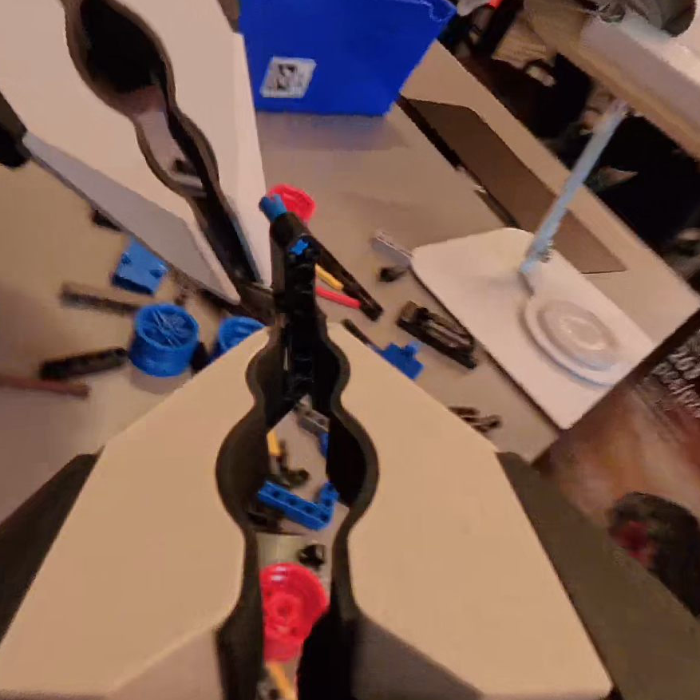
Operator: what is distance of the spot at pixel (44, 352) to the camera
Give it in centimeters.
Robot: 28.1 centimeters
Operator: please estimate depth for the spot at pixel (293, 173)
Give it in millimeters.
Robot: 477 millimeters
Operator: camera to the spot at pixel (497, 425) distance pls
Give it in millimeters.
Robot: 365 millimeters
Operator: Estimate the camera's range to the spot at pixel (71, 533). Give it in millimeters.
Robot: 76 millimeters
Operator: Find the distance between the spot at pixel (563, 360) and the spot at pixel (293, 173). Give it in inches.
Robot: 9.1 inches
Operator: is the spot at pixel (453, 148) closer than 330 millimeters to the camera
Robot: no
